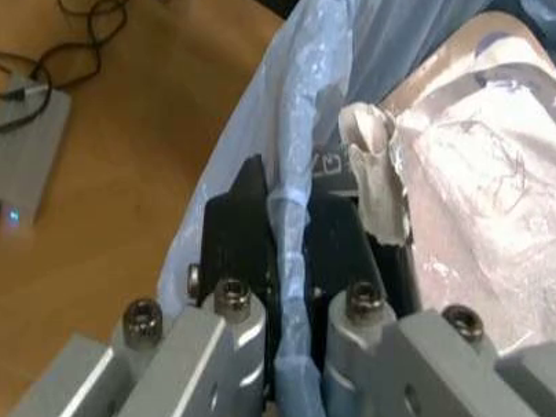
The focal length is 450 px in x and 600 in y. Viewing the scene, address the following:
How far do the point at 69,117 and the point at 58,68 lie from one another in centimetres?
12.1

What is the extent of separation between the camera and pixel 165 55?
1.25 m

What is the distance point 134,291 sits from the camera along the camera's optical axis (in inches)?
36.82

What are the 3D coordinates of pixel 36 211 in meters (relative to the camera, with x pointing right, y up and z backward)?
(-0.510, -0.004, -0.896)

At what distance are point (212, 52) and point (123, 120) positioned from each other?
375 millimetres

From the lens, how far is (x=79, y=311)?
2.831 feet

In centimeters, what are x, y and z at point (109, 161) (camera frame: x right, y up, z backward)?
(-40.3, 8.4, -103.0)

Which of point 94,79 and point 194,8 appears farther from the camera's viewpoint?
point 194,8

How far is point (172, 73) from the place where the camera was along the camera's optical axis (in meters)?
1.24

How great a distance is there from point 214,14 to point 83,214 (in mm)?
722

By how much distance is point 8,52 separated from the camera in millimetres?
1012

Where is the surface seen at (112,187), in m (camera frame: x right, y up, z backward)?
(-0.386, 0.036, -1.005)

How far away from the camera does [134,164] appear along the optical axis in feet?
3.47

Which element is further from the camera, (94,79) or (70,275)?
(94,79)

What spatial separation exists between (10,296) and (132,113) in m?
0.46

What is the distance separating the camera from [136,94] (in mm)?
1148

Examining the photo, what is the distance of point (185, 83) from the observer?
1247 mm

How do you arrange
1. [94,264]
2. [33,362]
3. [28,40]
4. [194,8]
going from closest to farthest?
1. [33,362]
2. [94,264]
3. [28,40]
4. [194,8]

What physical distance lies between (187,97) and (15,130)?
0.46 m

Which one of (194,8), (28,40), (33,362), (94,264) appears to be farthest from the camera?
(194,8)

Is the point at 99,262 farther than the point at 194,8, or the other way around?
the point at 194,8

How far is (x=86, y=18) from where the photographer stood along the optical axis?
3.834ft
